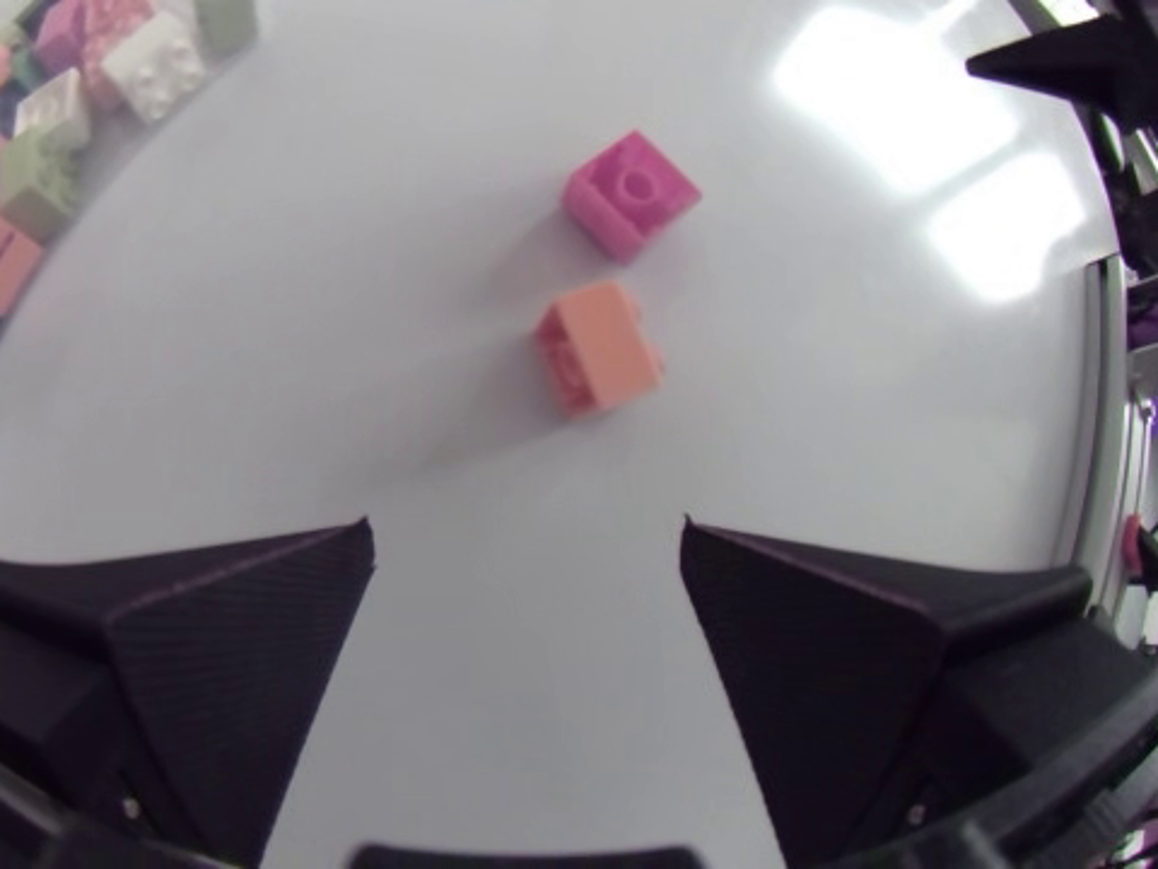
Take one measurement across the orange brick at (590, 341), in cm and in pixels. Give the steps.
Actual span ≈ 3.1 cm
Edge pixels: (570, 294), (619, 406)
Span in pixels = √((619 − 570)² + (406 − 294)²) = 122 px
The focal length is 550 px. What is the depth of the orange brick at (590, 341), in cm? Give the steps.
Depth = focal length × actual span ÷ span in pixels = 550 × 3.1 ÷ 122 = 14.0 cm
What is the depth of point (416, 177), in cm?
17.1
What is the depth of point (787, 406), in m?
0.178
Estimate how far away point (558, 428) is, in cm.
16.5
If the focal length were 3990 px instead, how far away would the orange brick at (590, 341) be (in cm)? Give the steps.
Depth = focal length × actual span ÷ span in pixels = 3990 × 3.1 ÷ 122 = 101.4 cm
